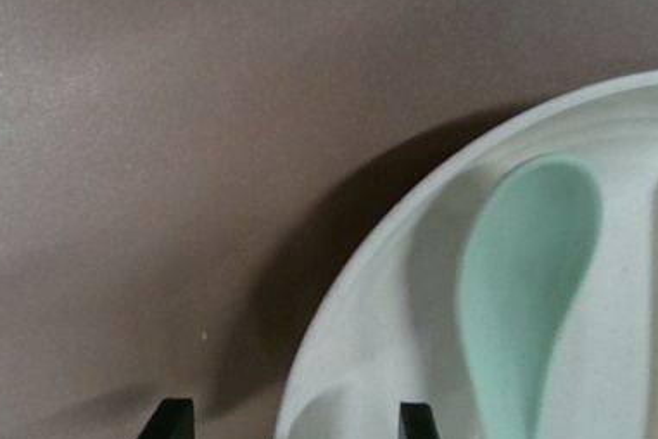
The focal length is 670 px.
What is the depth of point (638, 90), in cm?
15.9
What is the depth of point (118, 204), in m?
0.155
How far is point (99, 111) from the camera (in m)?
0.149
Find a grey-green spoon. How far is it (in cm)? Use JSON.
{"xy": [532, 235], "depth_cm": 16.3}
